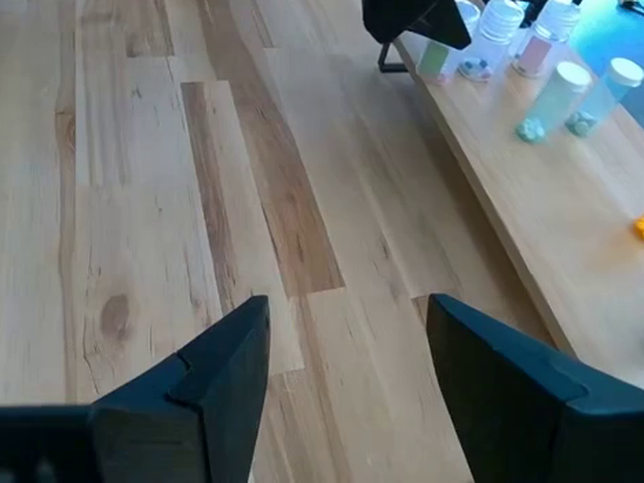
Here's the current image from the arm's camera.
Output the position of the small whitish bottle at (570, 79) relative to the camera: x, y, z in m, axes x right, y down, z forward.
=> 0.186, -0.113, 0.319
